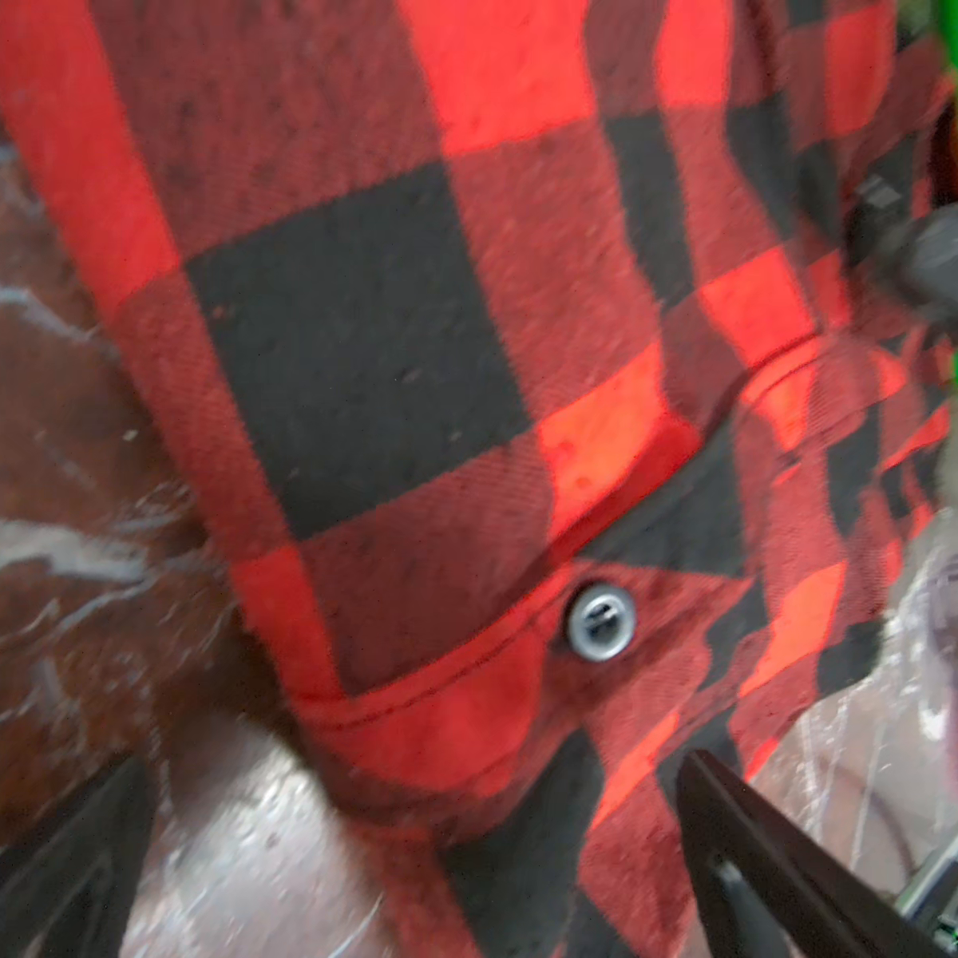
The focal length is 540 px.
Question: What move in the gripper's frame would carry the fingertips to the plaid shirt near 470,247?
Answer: Right by 0.010 m, up by 0.080 m and forward by 0.027 m.

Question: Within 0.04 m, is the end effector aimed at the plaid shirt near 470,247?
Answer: Nope.

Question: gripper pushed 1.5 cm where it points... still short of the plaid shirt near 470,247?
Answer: Yep.

